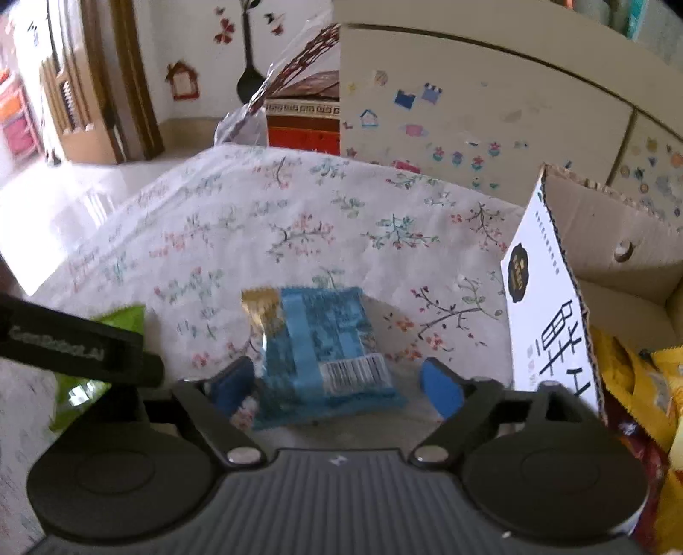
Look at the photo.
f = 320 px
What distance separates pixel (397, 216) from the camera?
24.0cm.
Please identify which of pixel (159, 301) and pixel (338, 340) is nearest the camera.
Pixel (338, 340).
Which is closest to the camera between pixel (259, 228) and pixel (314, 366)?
Pixel (314, 366).
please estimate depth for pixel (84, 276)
20.7cm.
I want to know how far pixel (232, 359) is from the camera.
15.9cm.
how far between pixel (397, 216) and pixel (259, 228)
10.6cm.
